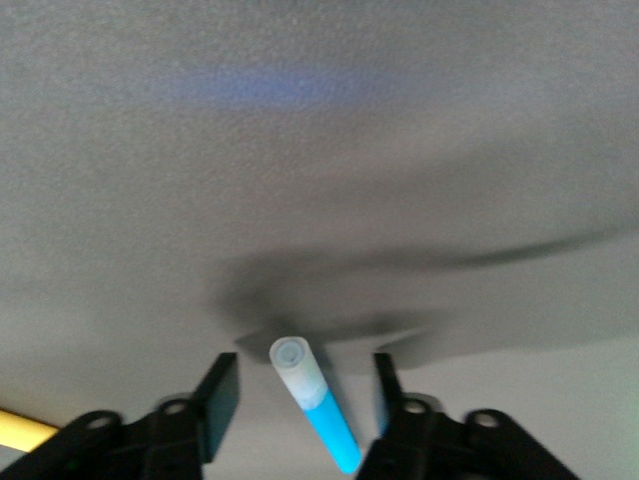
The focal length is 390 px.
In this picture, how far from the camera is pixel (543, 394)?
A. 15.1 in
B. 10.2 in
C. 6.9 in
C. 6.9 in
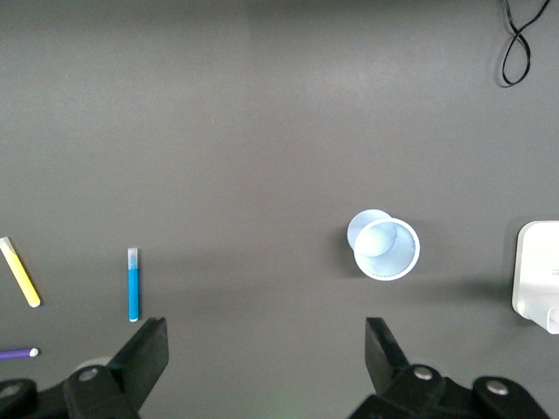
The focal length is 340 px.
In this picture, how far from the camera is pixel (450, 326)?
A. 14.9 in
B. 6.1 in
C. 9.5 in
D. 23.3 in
D. 23.3 in
